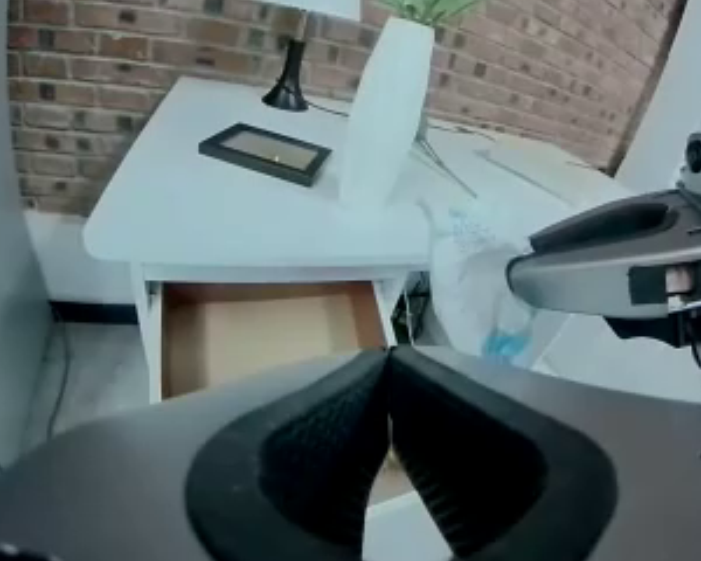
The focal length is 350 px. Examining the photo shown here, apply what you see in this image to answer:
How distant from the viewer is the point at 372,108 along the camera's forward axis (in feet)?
1.06

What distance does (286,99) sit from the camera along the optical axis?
63.7 cm

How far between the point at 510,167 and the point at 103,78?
922 millimetres

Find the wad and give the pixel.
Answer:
[477, 279]

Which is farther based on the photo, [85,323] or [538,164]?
[85,323]

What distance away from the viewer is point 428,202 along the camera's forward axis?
1.544 ft

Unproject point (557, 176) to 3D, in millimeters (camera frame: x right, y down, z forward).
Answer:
(490, -226, 725)

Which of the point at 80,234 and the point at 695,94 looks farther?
the point at 695,94

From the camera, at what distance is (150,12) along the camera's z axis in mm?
545

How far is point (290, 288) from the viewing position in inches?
22.07

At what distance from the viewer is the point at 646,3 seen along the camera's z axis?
833 mm

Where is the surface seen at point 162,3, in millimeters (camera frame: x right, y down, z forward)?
(-411, -544, 539)

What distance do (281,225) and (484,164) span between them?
0.50 meters

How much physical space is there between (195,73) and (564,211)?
82.9 centimetres

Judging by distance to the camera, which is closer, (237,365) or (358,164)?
(358,164)

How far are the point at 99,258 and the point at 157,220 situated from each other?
62 millimetres

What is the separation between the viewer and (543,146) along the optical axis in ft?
3.33

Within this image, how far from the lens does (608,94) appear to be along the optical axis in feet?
3.58

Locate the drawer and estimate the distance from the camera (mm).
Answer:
(258, 333), 531 mm
